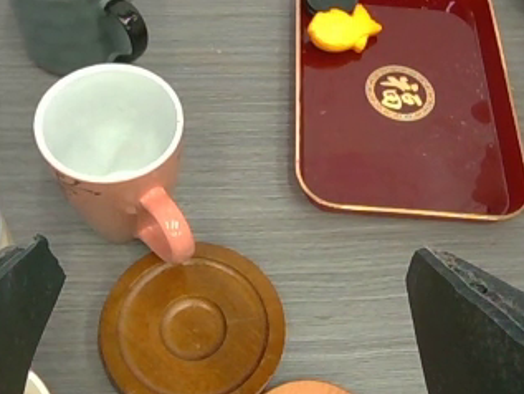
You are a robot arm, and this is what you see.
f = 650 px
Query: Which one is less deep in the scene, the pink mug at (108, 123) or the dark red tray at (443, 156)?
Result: The pink mug.
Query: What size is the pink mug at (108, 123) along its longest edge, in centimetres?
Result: 11 cm.
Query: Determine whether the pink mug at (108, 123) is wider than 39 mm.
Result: Yes.
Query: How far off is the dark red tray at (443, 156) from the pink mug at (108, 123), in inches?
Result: 10 in.
